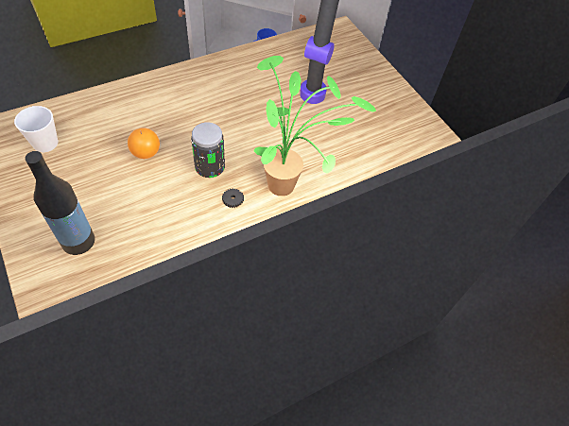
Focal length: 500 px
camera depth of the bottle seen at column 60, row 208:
3.3 feet
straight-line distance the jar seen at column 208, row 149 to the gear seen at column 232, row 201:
0.5 feet
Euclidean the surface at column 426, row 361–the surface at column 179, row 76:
4.4 feet
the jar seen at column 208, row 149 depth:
4.0 feet
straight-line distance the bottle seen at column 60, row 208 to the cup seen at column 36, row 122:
1.4 feet
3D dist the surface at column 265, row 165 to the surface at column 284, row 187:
0.2 feet
